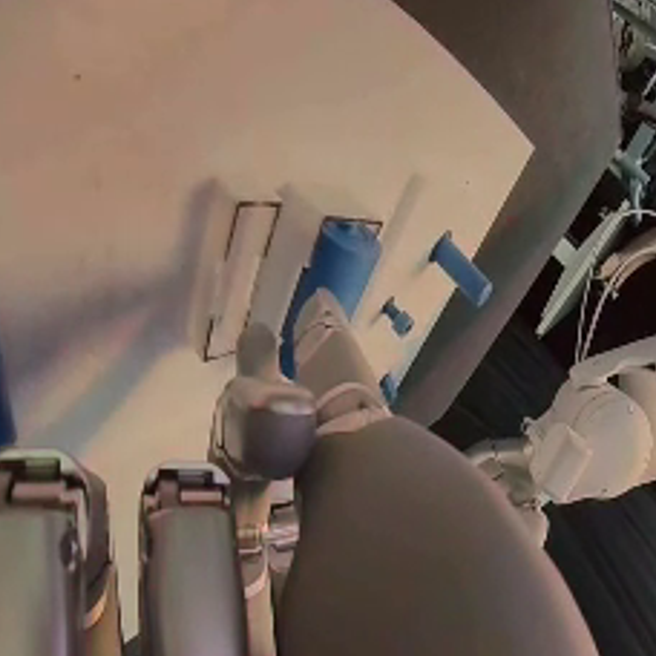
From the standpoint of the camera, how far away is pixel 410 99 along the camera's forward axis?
164 mm

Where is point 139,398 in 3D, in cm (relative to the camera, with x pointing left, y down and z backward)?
(7.6, 2.0, -14.6)

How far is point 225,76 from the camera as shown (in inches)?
4.11

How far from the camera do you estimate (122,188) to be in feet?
0.33

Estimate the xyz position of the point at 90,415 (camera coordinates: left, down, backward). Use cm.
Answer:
(9.0, 2.2, -12.9)

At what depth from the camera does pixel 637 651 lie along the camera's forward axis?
39.64 inches

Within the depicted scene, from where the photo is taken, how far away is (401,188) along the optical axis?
0.651 feet

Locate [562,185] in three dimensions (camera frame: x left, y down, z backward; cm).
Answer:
(-28.7, -15.6, -43.4)

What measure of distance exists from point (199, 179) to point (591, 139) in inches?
19.58

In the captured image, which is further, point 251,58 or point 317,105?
point 317,105

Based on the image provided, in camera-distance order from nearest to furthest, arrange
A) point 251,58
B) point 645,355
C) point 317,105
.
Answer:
point 251,58
point 317,105
point 645,355

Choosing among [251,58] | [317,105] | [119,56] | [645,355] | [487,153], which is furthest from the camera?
[645,355]

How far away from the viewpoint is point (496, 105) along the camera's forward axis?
0.22 m

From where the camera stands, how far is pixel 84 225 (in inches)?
3.78

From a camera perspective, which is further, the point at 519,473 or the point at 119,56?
the point at 519,473

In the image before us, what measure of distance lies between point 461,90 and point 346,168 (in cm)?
7.9

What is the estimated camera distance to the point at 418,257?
0.841ft

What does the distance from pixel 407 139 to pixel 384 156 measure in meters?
0.01

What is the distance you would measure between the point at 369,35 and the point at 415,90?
4.1 centimetres

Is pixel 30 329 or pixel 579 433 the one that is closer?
pixel 30 329

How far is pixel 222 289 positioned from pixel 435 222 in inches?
6.23

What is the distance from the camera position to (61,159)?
0.08 metres

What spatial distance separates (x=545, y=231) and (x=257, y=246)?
0.50m
